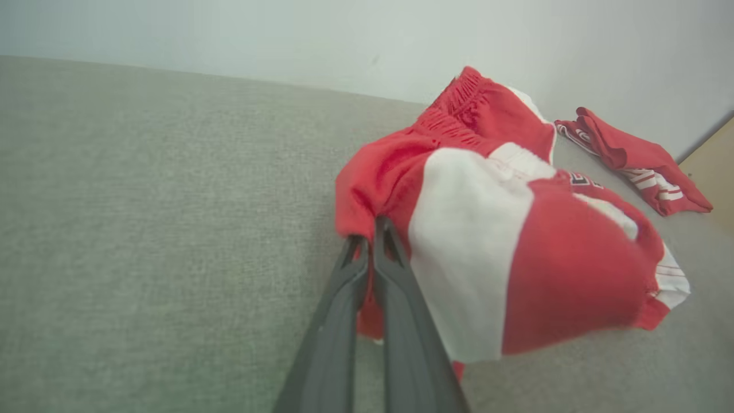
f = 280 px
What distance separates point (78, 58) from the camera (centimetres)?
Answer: 33.7 cm
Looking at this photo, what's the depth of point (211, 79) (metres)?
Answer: 0.251 m
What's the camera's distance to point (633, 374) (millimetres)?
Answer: 156 mm
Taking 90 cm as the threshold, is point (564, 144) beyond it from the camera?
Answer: No
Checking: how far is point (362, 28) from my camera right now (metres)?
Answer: 0.413 m
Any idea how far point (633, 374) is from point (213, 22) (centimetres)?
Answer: 54.5 cm
